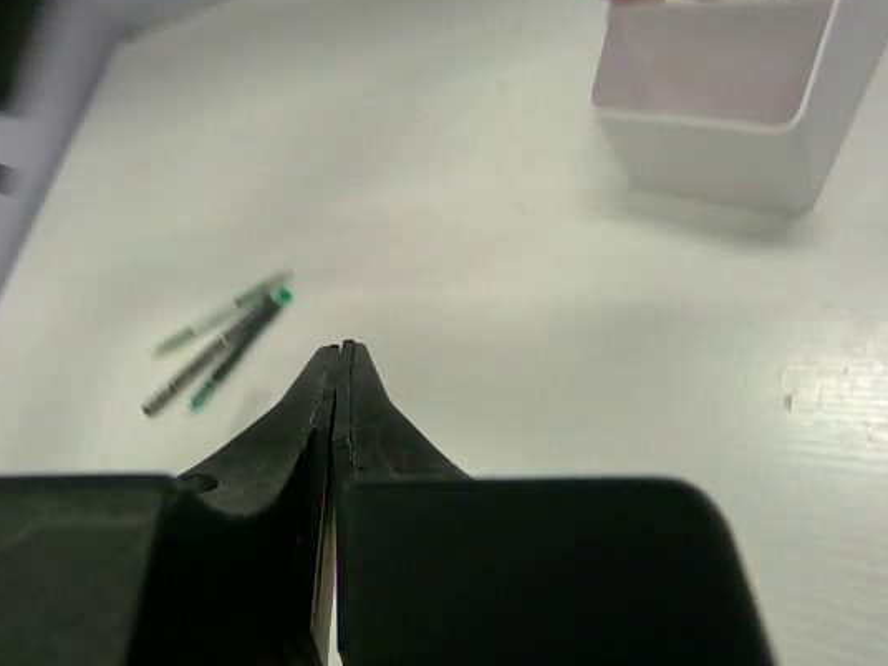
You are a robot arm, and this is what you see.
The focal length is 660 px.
(1) Would a 9.6cm advance of the TCP along its approach vector fall short of the white container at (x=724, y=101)? Answer yes or no.
Solution: yes
(2) Would moving the gripper 50cm in its pointing direction leave it still before the green pen at (x=275, y=280)? Answer yes or no.
Solution: no
(3) Left or right of the claw is the green pen at (x=275, y=280)?
Solution: left
(4) Is the white container sitting left or right of the fingertips?
Solution: right
